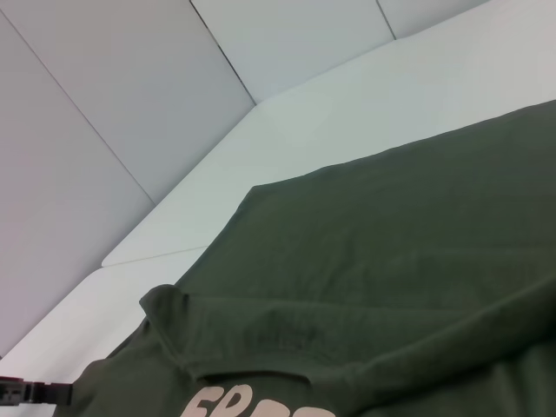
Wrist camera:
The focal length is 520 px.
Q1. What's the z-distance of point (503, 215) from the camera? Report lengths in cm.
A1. 40.4 cm.

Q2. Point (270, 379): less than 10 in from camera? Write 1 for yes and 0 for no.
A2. 0

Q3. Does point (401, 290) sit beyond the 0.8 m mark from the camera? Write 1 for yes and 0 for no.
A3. 0

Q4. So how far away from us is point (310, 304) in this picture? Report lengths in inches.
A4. 17.8 in.

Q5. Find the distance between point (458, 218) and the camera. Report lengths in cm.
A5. 43.6 cm.

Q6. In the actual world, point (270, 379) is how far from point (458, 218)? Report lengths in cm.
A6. 19.9 cm.

